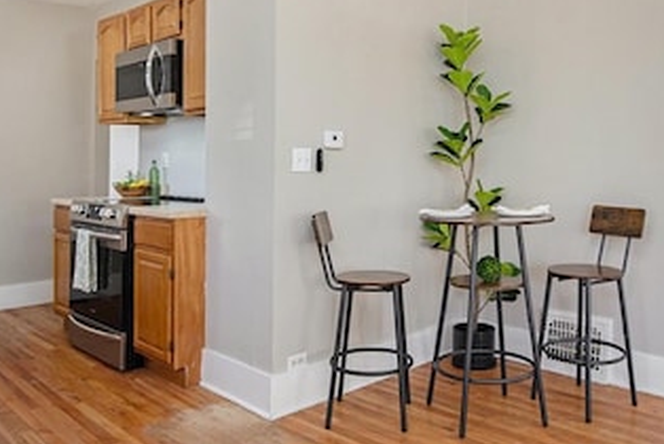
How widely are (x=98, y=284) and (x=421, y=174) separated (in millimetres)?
2029

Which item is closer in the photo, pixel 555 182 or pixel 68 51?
pixel 555 182

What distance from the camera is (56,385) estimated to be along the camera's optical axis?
3.64 metres

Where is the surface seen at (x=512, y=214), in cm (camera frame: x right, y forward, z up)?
(87, 309, 4)

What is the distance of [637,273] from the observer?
11.0ft

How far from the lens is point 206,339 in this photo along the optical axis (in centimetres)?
357

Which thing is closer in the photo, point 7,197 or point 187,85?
point 187,85

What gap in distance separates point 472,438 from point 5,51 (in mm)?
4641

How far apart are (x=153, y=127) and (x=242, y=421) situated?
287 centimetres

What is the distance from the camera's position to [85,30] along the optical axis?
5.72m

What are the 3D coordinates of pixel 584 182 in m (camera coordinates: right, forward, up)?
(1.38, 3.50, 0.22)

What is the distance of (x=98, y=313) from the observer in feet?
13.3

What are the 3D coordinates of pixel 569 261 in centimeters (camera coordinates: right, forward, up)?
(132, 360, -21)

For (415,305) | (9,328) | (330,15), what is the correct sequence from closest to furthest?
(330,15), (415,305), (9,328)

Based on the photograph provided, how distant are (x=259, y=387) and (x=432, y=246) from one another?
1304 mm

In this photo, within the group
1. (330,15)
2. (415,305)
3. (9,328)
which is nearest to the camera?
(330,15)

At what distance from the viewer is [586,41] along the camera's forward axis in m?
3.43

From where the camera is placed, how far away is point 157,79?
13.8 feet

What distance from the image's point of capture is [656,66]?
317 centimetres

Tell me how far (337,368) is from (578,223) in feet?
5.10

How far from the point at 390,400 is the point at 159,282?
133cm

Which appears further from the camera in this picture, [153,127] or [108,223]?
[153,127]

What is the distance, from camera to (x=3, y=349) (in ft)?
14.1
